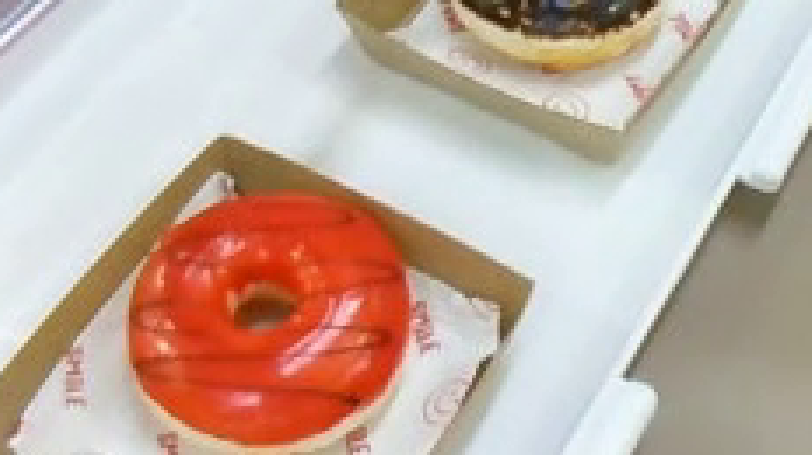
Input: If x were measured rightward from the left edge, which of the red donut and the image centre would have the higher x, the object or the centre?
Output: The centre
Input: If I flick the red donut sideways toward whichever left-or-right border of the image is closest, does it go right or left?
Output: Left
